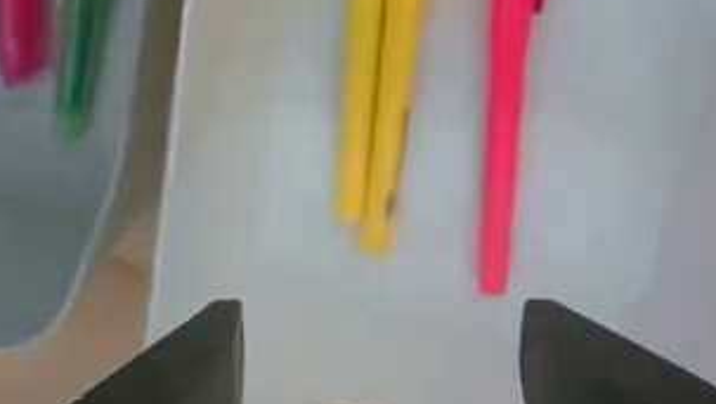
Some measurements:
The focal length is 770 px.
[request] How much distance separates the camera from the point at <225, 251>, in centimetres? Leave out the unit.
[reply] 25.5
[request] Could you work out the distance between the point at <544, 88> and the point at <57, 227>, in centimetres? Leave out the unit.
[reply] 16.3
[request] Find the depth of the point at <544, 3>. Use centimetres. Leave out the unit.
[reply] 22.4
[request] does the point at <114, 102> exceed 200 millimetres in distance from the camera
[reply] Yes.
